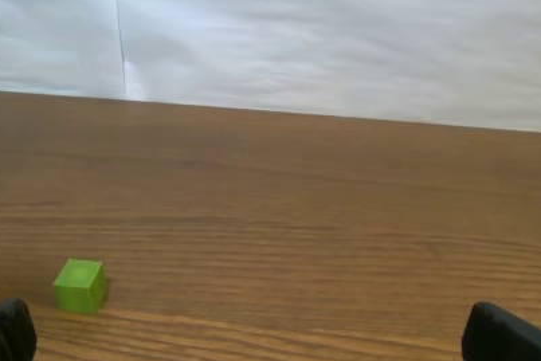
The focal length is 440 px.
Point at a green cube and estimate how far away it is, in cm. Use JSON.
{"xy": [79, 283], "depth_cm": 30.2}
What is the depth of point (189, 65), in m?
0.614
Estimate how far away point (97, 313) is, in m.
0.316
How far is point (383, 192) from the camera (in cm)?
46.8
